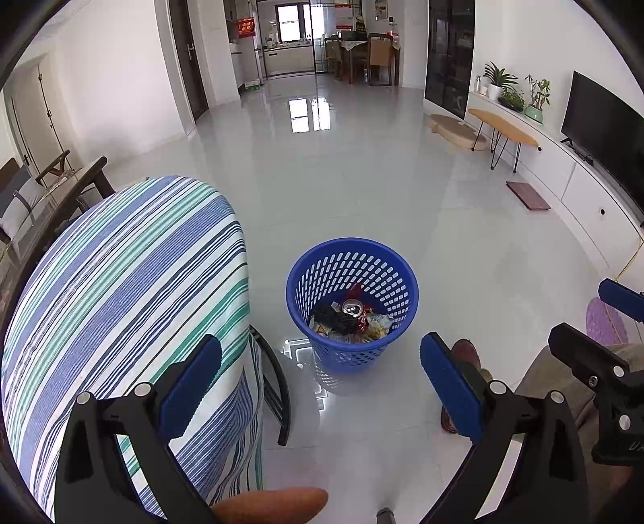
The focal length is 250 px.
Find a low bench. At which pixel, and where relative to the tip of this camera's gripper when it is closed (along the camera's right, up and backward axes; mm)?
(503,131), offset (1095, 875, -882)

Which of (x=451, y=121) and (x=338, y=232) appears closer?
(x=338, y=232)

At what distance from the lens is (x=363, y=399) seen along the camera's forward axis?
1.826 feet

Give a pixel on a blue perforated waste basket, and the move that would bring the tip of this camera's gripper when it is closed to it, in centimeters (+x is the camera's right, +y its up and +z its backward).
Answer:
(384, 266), offset (13.9, 4.4, -41.0)

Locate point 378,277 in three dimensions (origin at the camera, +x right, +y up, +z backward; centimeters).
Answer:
(13.3, -1.7, -57.9)

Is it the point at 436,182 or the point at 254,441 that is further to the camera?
the point at 436,182

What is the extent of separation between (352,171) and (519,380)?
1178mm

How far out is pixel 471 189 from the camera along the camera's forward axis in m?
1.087

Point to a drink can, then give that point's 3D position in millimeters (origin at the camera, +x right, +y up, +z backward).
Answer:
(352, 308), at (76, -96, -616)

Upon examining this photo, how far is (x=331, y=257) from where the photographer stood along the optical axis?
559mm

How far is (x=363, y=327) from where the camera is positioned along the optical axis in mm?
589

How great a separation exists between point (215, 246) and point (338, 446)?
1.743 feet

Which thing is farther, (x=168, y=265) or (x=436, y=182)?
(x=436, y=182)

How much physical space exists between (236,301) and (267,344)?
1.578ft

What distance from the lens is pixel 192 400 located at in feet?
0.249

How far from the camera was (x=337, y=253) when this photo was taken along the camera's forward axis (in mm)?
558

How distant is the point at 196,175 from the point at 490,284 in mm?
1669

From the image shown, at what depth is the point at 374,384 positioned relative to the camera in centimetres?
58.0

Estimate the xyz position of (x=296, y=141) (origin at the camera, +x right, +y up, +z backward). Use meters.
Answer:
(-0.181, 0.869, -1.507)

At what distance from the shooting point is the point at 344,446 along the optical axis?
484mm
